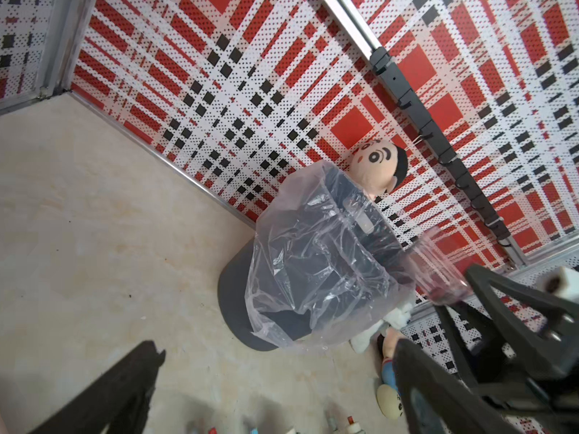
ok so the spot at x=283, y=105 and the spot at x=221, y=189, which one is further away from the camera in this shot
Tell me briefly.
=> The spot at x=221, y=189 is more distant.
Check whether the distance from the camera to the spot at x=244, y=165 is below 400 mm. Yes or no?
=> No
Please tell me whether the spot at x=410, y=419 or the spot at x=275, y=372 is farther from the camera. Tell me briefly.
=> I think the spot at x=275, y=372.
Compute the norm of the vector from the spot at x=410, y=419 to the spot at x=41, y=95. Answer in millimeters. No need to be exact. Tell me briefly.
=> Estimated: 712 mm.
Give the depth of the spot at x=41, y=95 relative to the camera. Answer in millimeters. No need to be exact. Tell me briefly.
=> Approximately 453 mm.
